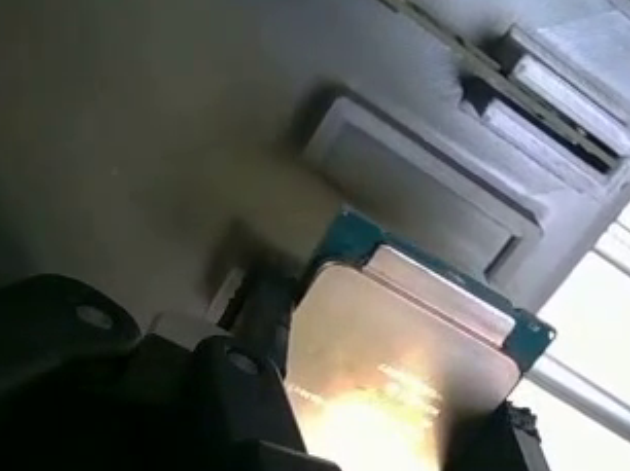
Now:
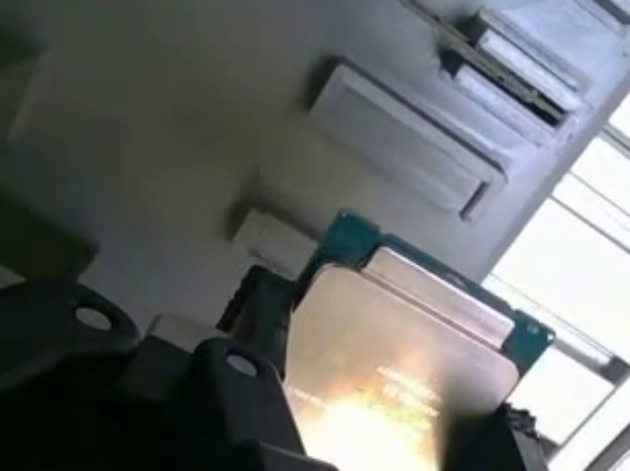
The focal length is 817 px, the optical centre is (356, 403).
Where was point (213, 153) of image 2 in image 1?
[186, 198]
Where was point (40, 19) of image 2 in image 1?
out of view
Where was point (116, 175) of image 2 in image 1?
[71, 225]
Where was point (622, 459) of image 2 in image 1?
out of view
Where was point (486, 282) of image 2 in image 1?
hidden
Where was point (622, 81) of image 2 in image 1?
out of view
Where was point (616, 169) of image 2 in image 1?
out of view
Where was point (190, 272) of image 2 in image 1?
hidden
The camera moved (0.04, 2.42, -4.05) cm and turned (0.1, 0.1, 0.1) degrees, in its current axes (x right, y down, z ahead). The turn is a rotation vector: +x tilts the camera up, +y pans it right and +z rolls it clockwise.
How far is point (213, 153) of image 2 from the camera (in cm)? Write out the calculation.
Match in image 1: (186, 198)
Lens distortion: small
Corrected for the turn = (186, 198) rotated by (-0.1, -0.1, -0.1) degrees = (184, 200)
Parallax in y = 200 - 153 = 47 px
Pixels from centre = 200 - 403 = -203 px
Depth = (focal length * move down - pixels from centre * move ahead) / parallax = (817 * 2.42 - (-203) * (-4.05)) / 47 = (1977.14 - 822.15) / 47 = 1154.99 / 47 = 24.6 cm
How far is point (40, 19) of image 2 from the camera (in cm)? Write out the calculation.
Match in image 1: out of view, so can't triangulate
Depth by eye: about 21.9 cm
